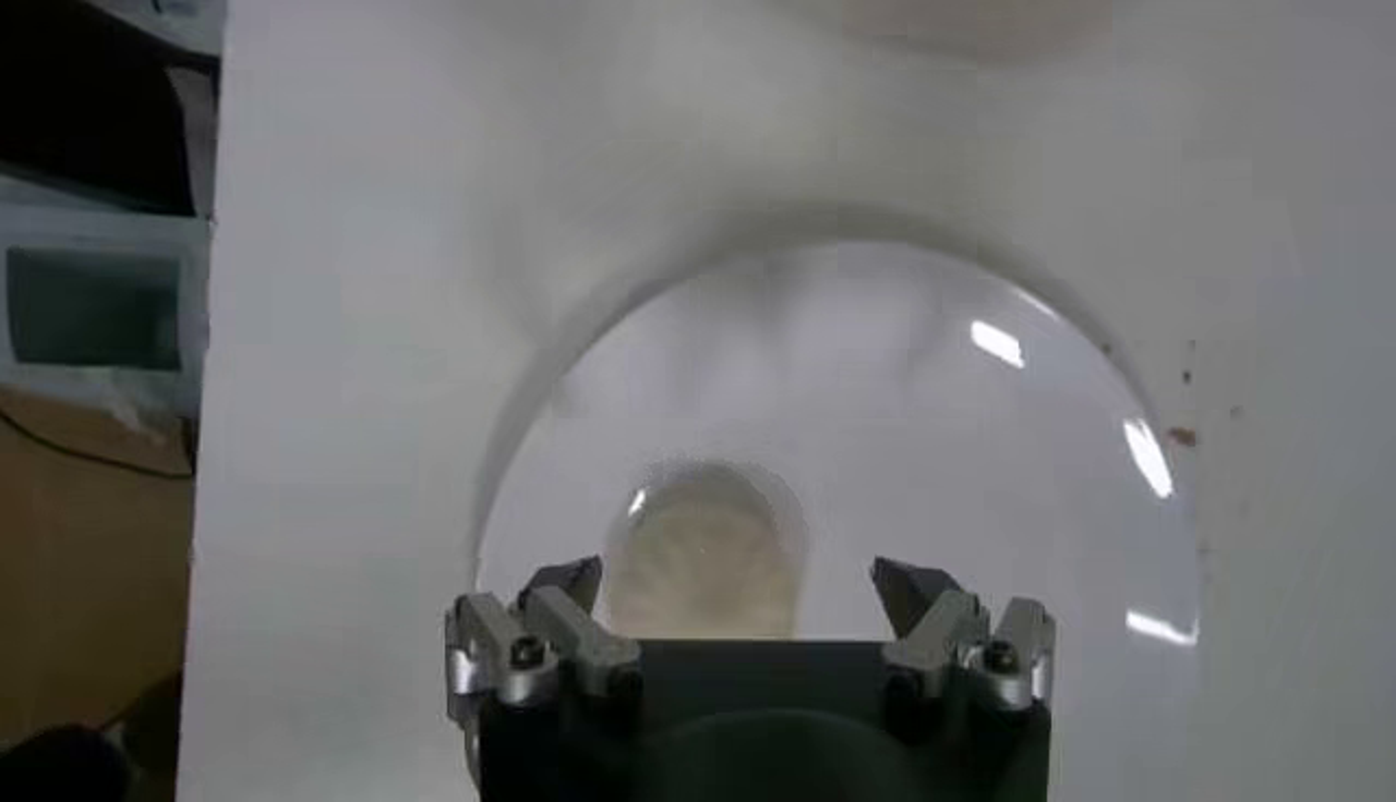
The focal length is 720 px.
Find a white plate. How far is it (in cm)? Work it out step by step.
Position in the image: (856, 367)
Opposite edges: (573, 369), (1197, 600)
Apparent size = √((1197 - 573)² + (600 - 369)²) = 665 px
True size ≈ 30.8 cm
Depth = focal length × true size / apparent size = 720 × 30.8 / 665 = 33.3 cm
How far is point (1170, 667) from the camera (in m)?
0.334
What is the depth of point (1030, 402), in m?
0.326
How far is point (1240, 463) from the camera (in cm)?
34.3
